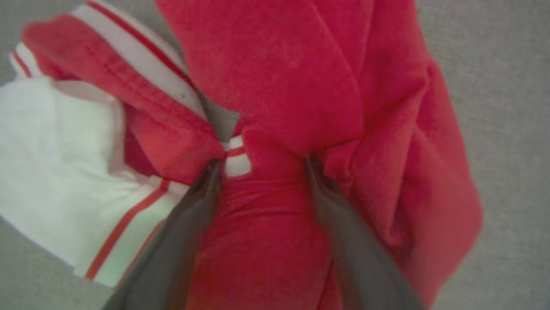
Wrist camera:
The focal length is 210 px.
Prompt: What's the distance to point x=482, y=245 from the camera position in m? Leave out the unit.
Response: 0.101

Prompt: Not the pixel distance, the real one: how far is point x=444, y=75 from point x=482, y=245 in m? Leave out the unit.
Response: 0.087

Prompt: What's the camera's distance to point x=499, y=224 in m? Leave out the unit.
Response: 0.099

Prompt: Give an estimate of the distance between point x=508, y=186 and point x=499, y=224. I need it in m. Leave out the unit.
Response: 0.020

